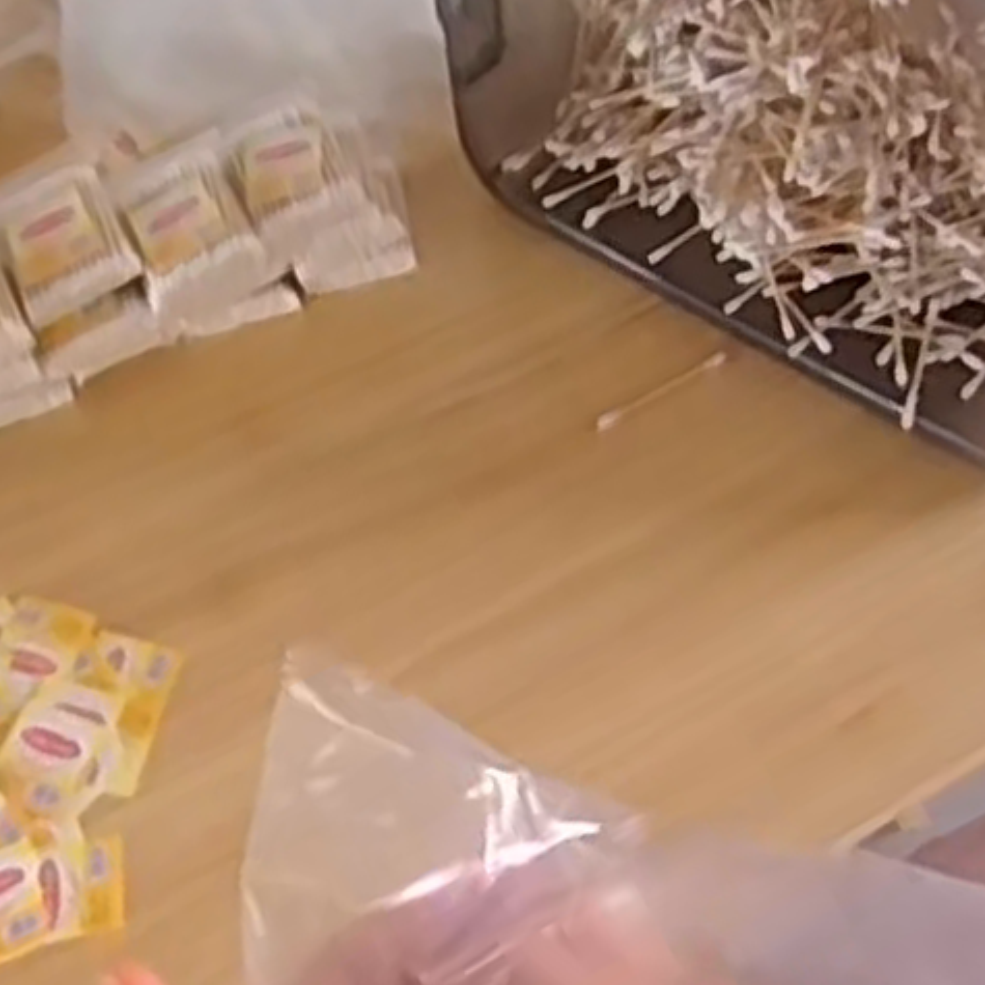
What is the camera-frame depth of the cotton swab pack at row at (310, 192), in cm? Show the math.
Opposite edges: (295, 108), (344, 289)
True size parallel to the image plane ≈ 9.4 cm
Size in pixels = √((344 − 295)² + (289 − 108)²) = 188 px
Focal length ≈ 1520 px
Distance from the camera = focal length × true size ÷ size in pixels = 1520 × 9.4 ÷ 188 = 76.0 cm
